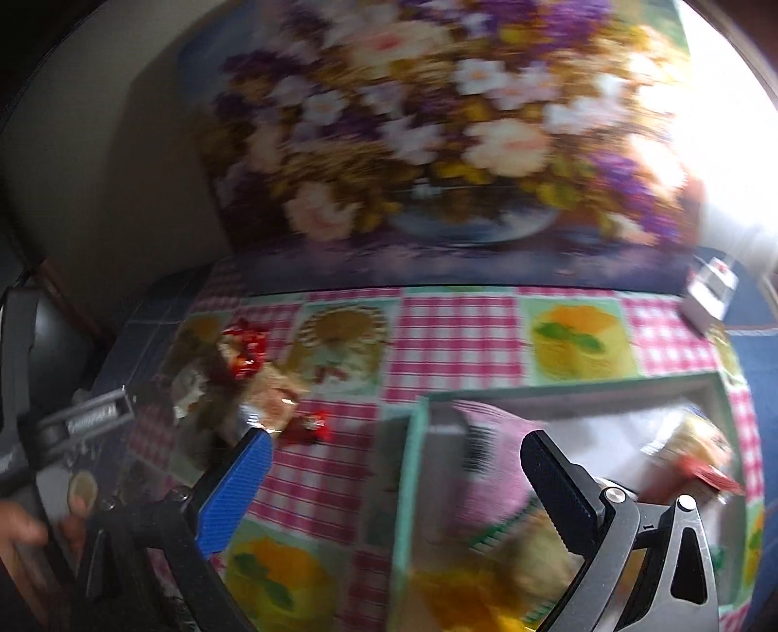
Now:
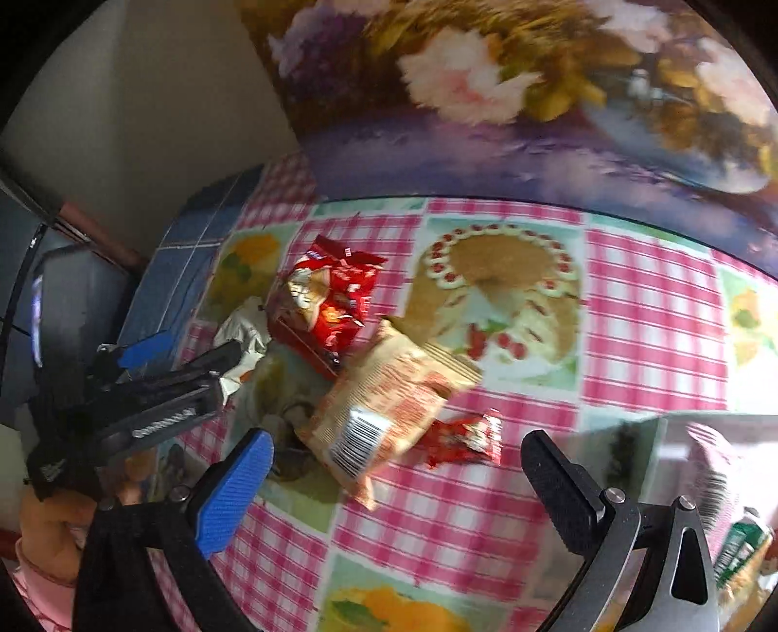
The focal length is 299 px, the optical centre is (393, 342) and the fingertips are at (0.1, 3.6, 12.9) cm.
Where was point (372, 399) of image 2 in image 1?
[251, 398]
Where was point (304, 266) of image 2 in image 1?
[228, 333]
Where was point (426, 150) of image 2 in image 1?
[304, 261]
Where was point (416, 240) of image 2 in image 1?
[296, 319]
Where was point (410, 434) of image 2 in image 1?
[275, 424]
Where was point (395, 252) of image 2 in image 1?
[284, 327]
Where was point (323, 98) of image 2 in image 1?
[246, 226]
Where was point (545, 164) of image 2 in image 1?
[372, 260]
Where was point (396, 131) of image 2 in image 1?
[286, 249]
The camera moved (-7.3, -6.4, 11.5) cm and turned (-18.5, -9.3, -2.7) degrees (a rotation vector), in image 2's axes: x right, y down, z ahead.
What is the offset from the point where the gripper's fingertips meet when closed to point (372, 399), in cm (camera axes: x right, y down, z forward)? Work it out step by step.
Same point in image 1: (251, 398)
Lens distortion: small
With the camera's turn undone = (251, 398) rotated by (18.5, 9.3, 2.7) degrees = (307, 295)
Disparity in y = 295 - 399 = -104 px
Pixels from centre = 295 - 342 = -47 px
Depth = (focal length * move down - pixels from centre * move ahead) / disparity = (299 * (-6.4) - (-47) * 11.5) / (-104) = (-1913.6 - (-540.5)) / (-104) = -1373.1 / (-104) = 13.2 cm
Right of the camera = (x - centre x) * depth / focal length = (372 - 393) * 13.2 / 299 = -0.9 cm
Down from the camera = (y - centre y) * depth / focal length = (399 - 342) * 13.2 / 299 = 2.5 cm
Offset = (right, down, depth) - fingertips = (-0.9, 2.5, 13.2) - (0.1, 3.6, 12.9) = (-1.0, -1.1, 0.3) cm
Between the fingers? maybe
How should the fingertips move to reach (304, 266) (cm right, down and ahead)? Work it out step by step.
Same point in image 1: (228, 333)
Lens distortion: too large to triangulate
Estimated depth ~ 18.1 cm
Right of the camera ~ -5.7 cm
Down from the camera ~ -4.8 cm
Offset = (right, down, depth) - fingertips = (-5.7, -4.8, 18.1) - (0.1, 3.6, 12.9) = (-5.8, -8.4, 5.2) cm
Between the fingers? no
